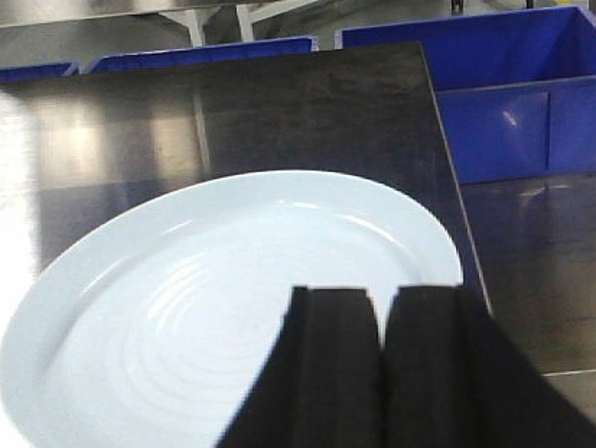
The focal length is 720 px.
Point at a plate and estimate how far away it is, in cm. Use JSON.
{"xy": [139, 340], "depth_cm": 29.8}
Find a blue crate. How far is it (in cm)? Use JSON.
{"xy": [537, 85], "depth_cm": 102.3}
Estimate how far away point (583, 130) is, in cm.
107.4
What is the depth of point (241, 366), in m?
0.28
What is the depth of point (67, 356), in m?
0.29
